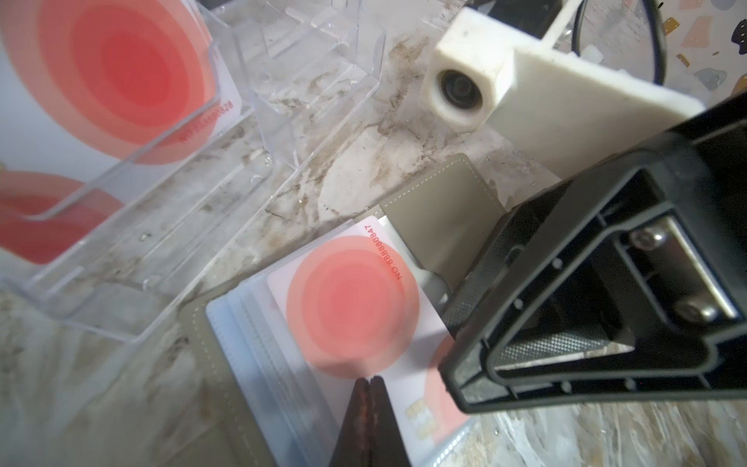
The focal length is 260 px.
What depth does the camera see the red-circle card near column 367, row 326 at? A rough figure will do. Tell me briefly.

Estimated at 10 centimeters.

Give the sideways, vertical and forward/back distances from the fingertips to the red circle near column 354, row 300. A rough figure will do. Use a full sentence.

That's 1 centimeter to the left, 2 centimeters up and 2 centimeters forward.

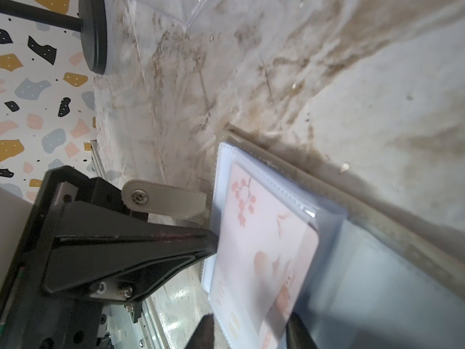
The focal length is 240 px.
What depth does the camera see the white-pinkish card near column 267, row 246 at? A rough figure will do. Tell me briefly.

Estimated at 9 centimeters.

